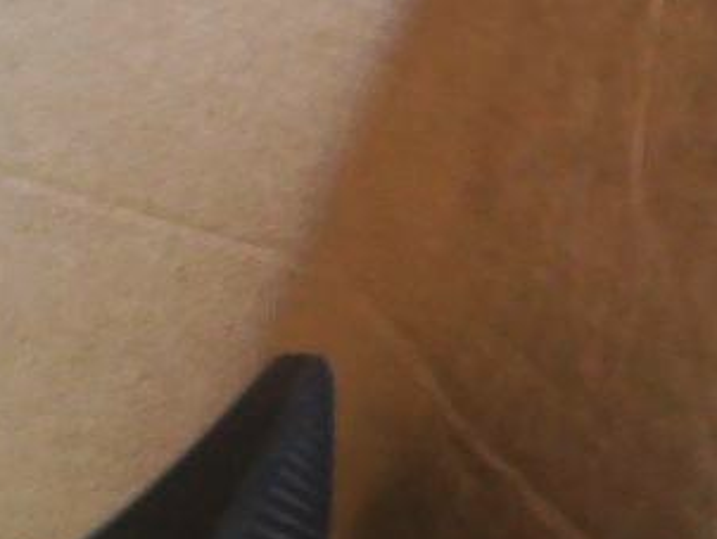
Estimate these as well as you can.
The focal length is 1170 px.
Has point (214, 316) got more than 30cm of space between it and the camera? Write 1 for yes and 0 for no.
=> 0
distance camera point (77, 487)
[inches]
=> 7.5in
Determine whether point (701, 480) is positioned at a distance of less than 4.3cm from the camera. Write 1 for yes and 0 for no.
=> 0
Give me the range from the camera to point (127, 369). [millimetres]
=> 187mm
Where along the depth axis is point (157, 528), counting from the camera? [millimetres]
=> 89mm
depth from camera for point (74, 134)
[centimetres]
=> 18.2cm
